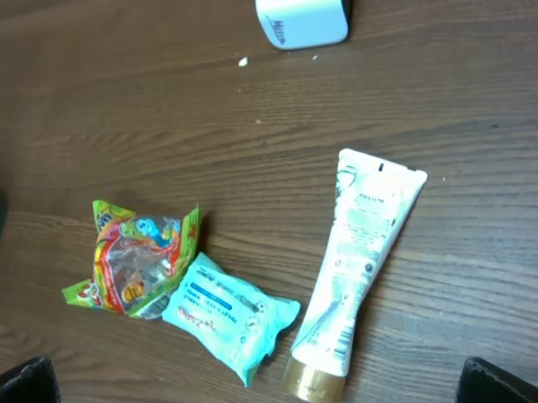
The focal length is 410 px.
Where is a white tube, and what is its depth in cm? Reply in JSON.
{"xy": [379, 186], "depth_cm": 35.2}
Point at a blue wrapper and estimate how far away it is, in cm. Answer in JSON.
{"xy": [235, 318], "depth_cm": 37.3}
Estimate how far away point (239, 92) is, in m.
0.479
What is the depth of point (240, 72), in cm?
48.6
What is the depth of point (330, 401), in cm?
31.0
